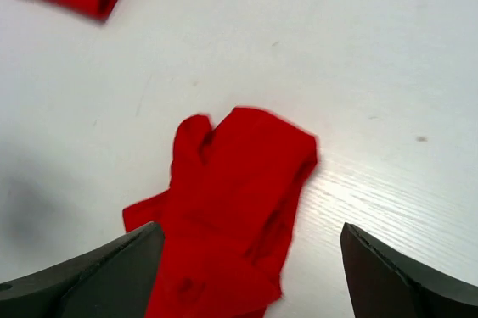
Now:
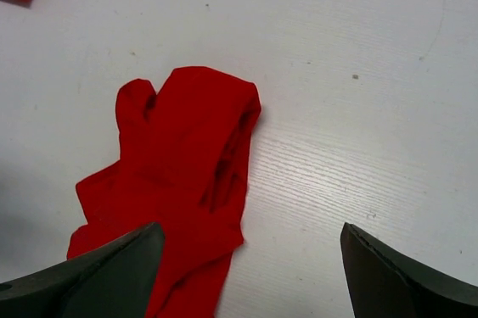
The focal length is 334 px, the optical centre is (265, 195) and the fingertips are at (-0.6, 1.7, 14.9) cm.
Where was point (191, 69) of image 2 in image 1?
[253, 111]
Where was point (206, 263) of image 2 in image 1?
[241, 314]
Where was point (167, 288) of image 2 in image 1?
out of view
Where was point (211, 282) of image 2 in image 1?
out of view
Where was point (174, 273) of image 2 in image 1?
out of view
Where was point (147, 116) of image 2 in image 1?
[202, 152]
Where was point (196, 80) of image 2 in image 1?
[258, 126]
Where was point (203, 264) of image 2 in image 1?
[237, 314]
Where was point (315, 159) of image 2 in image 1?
[367, 219]
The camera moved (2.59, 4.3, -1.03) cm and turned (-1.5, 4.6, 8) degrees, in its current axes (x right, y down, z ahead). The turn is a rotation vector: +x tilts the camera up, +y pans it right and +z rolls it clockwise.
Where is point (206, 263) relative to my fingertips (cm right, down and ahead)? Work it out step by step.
In image 1: (241, 314)
Lens distortion: small
Without the rotation = (241, 314) rotated by (1.5, -4.6, -8) degrees = (230, 309)
Shift in y = 309 - 263 = 46 px
Pixels from centre = 309 - 195 = 114 px
Depth = (focal length * move down - pixels from centre * move ahead) / shift = (334 * 4.3 - 114 * (-1.03)) / 46 = (1436.2 - (-117.42)) / 46 = 1553.62 / 46 = 33.8 cm
Right of the camera = (x - centre x) * depth / focal length = (206 - 265) * 33.8 / 334 = -6.0 cm
Down from the camera = (y - centre y) * depth / focal length = (263 - 195) * 33.8 / 334 = 6.9 cm
Offset = (right, down, depth) - fingertips = (-6.0, 6.9, 33.8) - (-0.6, 1.7, 14.9) = (-5.4, 5.2, 18.9) cm
Between the fingers? no
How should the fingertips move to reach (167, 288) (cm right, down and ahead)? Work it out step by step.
In image 1: out of view, so can't triangulate
Depth ~ 32.5 cm
Right of the camera ~ -9.6 cm
Down from the camera ~ 9.2 cm
Offset = (right, down, depth) - fingertips = (-9.6, 9.2, 32.5) - (-0.6, 1.7, 14.9) = (-9.0, 7.5, 17.6) cm
Between the fingers? no
